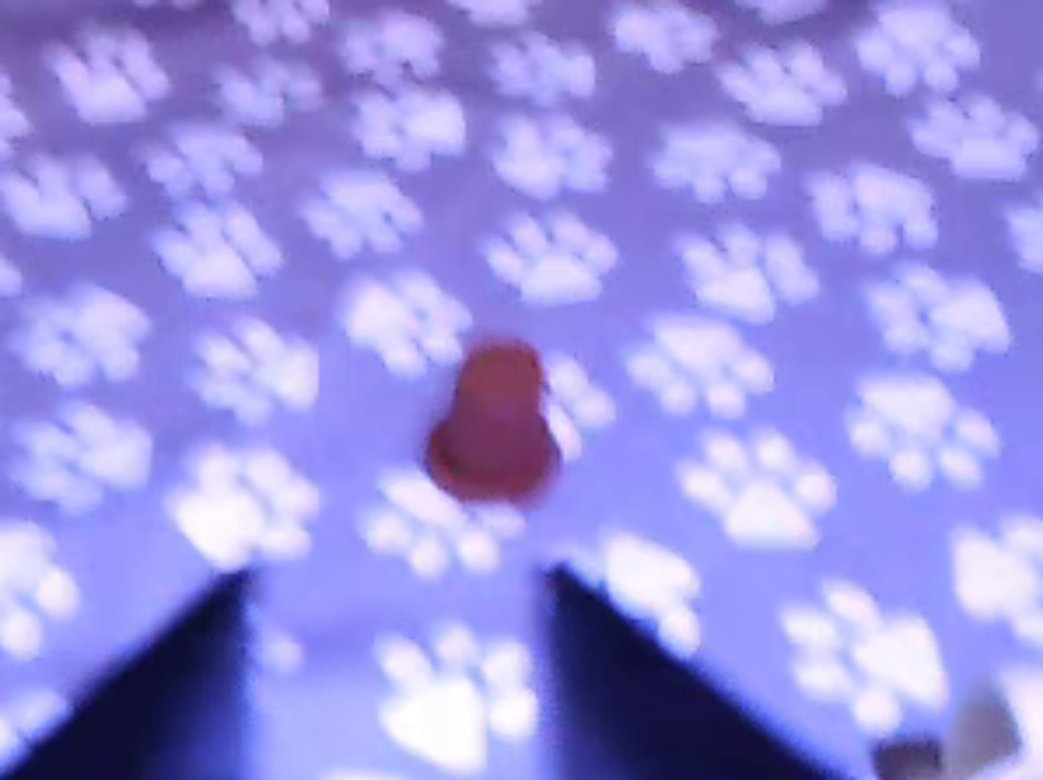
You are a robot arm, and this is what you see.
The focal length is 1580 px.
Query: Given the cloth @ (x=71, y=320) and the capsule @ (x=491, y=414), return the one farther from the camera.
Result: the cloth
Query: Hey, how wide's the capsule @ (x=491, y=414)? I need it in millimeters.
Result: about 26 mm
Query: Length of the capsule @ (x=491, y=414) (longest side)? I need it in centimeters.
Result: about 3.7 cm
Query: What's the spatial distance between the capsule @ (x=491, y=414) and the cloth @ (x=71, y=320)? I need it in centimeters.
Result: about 12.4 cm
